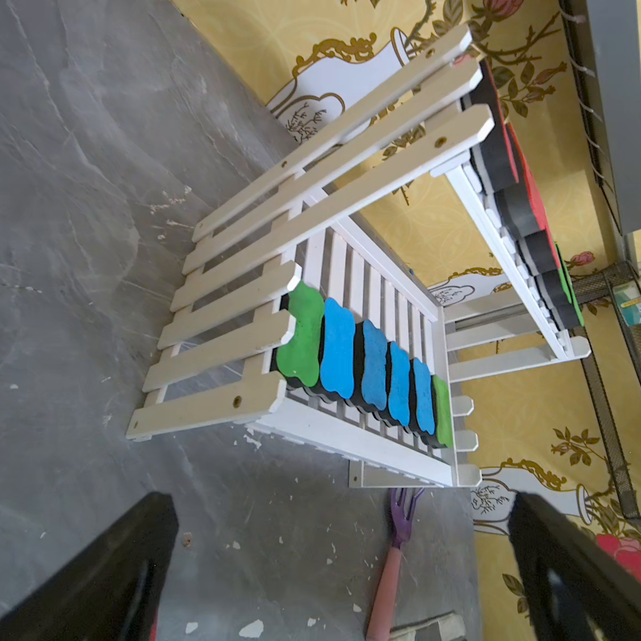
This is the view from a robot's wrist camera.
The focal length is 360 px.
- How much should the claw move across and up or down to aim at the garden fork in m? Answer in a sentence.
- It needs 0.056 meters right and 0.408 meters down.
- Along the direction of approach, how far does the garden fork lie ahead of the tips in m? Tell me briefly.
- About 0.169 meters along the axis.
